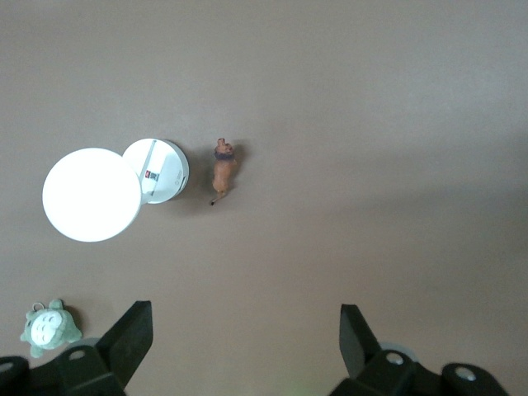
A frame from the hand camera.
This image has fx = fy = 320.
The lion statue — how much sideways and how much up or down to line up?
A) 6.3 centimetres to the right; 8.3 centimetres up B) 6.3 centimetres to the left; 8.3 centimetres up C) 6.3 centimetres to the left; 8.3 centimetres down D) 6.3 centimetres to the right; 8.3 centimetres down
B
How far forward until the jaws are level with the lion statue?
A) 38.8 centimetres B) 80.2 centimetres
A
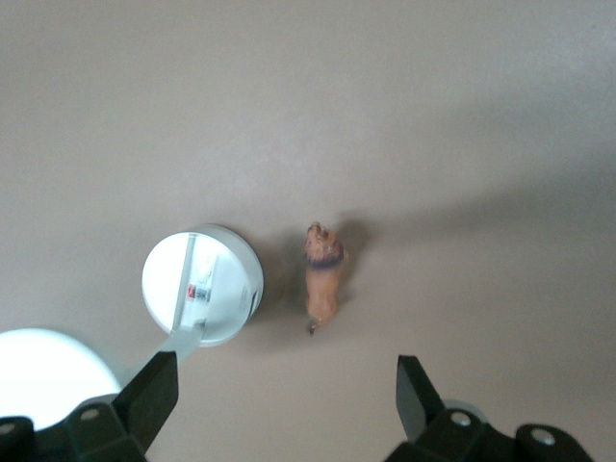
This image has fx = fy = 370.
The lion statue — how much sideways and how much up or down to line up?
2.0 centimetres to the right; 1.7 centimetres up
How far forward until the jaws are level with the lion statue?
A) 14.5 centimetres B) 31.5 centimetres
A
